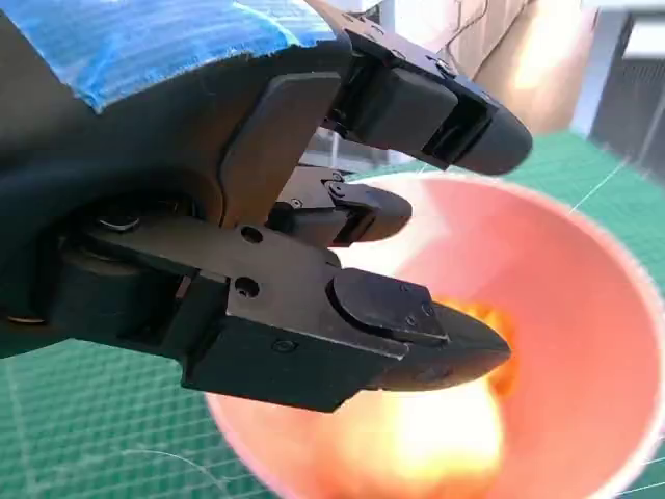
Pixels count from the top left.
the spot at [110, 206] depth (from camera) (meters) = 0.060
